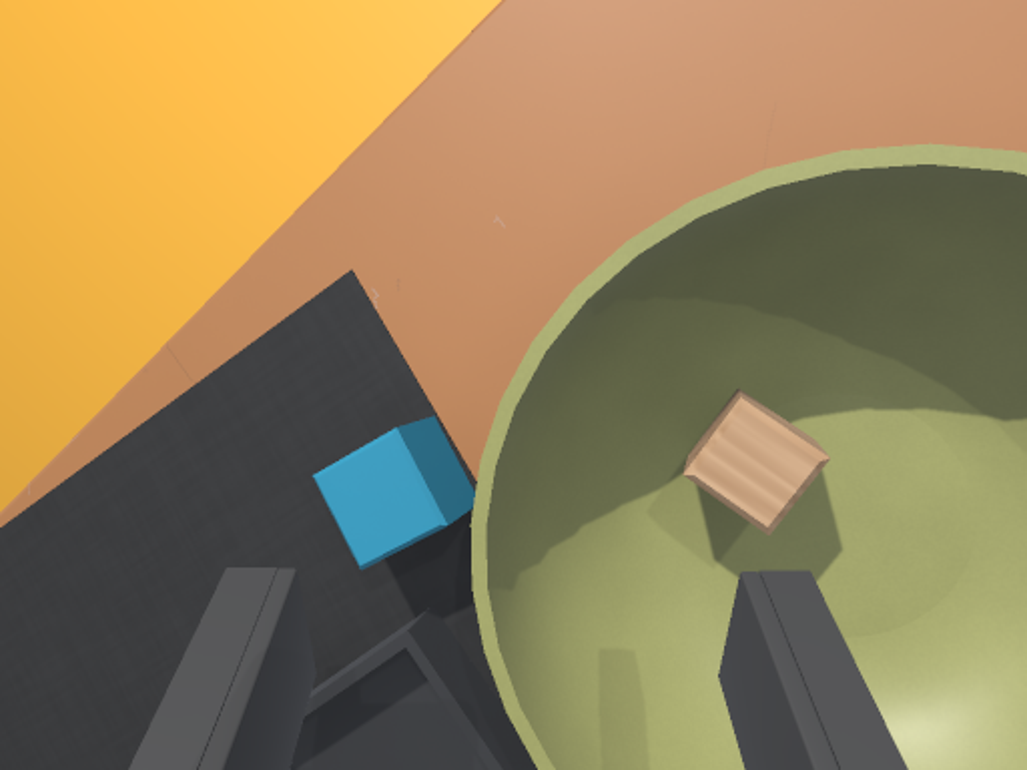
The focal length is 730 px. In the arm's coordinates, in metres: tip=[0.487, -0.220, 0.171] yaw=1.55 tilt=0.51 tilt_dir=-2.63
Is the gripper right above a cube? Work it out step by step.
Cube: at (396, 490)
Going straight down, the gripper lands at: (607, 494)
Error right in the picture: about -0.045 m
Error up in the picture: about 0.001 m
Picture right, in the arm's axes = (cos(yaw), sin(yaw)) = (cos(1.55), sin(1.55)) = (0.021, 1.000)
Picture up, in the arm's axes = (-sin(yaw), cos(yaw)) = (-1.000, 0.021)
Move = error right * picture right + error up * picture up = -0.045 * (0.021, 1.000) + 0.001 * (-1.000, 0.021) = (-0.002, -0.045) m
Goal = tip + move = (0.487, -0.220) + (-0.002, -0.045) = (0.485, -0.265) m
Distance to move = sqrt((-0.002)^2 + (-0.045)^2) = 0.045 m
Lined up (within 0.02 m)? 0.045 >= 0.02, so no
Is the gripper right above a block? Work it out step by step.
Block: at (755, 462)
Going straight down, the gripper lands at: (607, 494)
Error right in the picture: about 0.031 m
Error up in the picture: about 0.013 m
Picture right, in the arm's axes = (cos(yaw), sin(yaw)) = (cos(1.55), sin(1.55)) = (0.021, 1.000)
Picture up, in the arm's axes = (-sin(yaw), cos(yaw)) = (-1.000, 0.021)
Move = error right * picture right + error up * picture up = 0.031 * (0.021, 1.000) + 0.013 * (-1.000, 0.021) = (-0.012, 0.031) m
Goal = tip + move = (0.487, -0.220) + (-0.012, 0.031) = (0.475, -0.189) m
Distance to move = sqrt((-0.012)^2 + 0.031^2) = 0.033 m
Lined up (within 0.02 m)? 0.033 >= 0.02, so no
